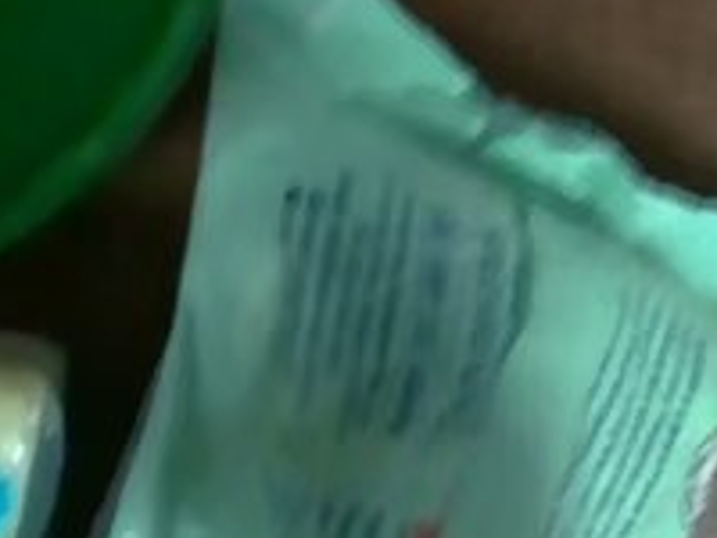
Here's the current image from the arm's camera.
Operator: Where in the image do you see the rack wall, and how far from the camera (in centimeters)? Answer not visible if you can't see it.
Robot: not visible
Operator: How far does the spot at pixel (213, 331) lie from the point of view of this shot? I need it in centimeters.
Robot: 12.2 cm
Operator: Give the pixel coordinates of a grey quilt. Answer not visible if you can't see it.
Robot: not visible
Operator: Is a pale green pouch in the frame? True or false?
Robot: True
